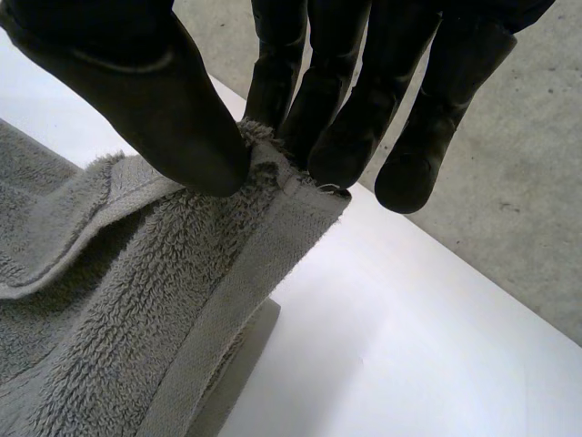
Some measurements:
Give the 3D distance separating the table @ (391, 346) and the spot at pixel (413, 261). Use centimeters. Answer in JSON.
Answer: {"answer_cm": 19}
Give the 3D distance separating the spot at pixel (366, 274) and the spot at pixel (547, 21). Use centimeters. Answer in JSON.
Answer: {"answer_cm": 40}
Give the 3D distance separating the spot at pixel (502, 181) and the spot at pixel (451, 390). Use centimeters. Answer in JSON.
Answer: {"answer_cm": 34}
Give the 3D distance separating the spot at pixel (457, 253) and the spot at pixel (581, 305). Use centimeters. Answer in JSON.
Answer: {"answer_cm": 17}
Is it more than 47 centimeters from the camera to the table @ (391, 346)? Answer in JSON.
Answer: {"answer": false}
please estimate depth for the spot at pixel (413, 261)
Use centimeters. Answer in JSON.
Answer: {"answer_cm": 49}
